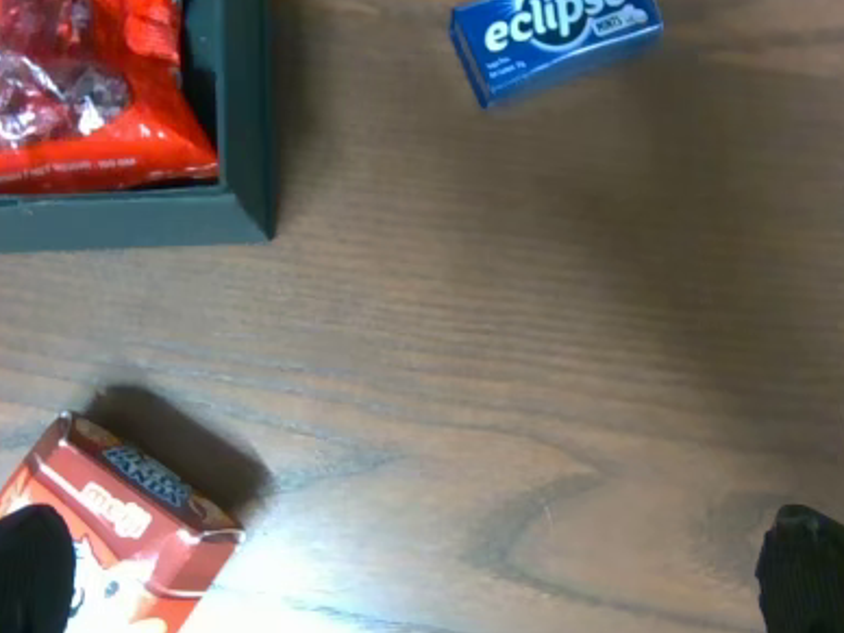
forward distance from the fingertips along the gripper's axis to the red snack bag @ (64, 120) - 16 cm
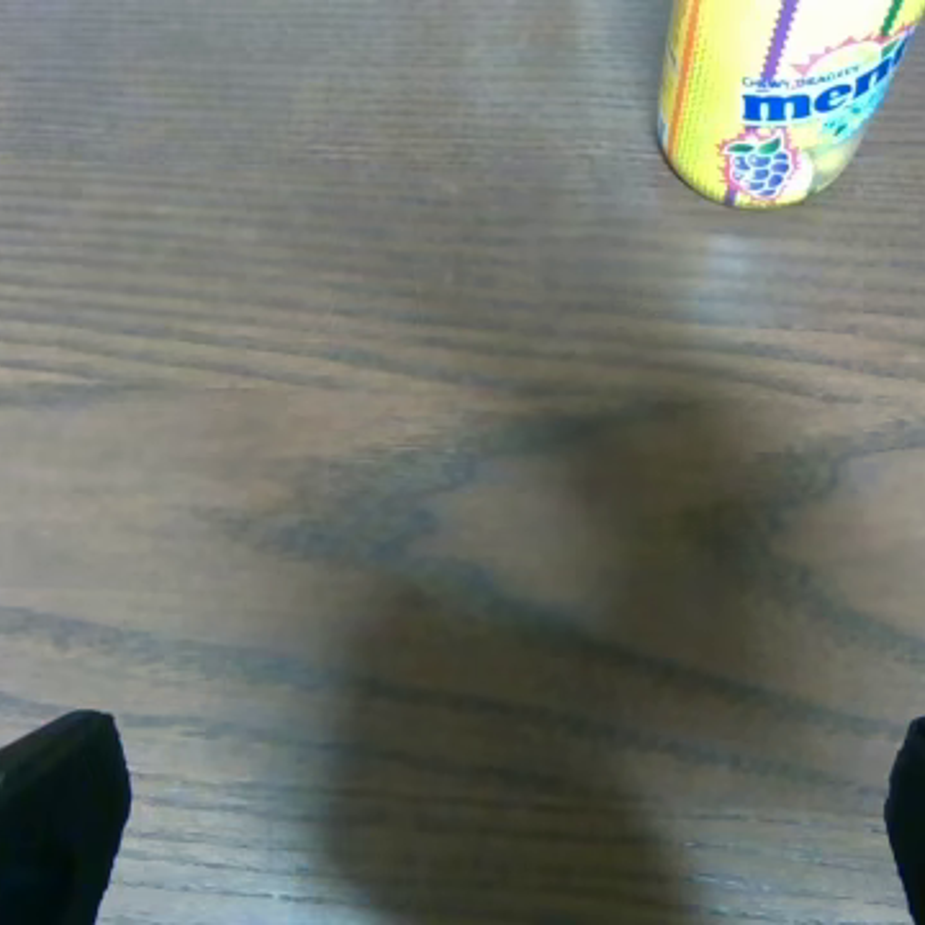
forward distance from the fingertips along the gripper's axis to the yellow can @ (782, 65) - 14 cm
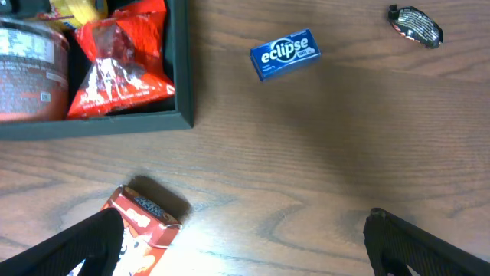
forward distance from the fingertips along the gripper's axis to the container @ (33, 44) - 17 cm
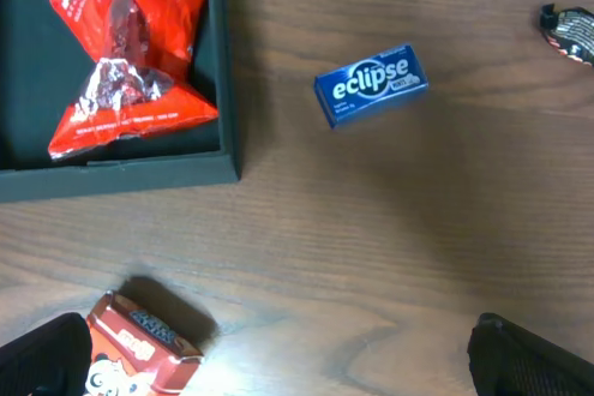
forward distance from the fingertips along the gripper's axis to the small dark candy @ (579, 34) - 26 cm
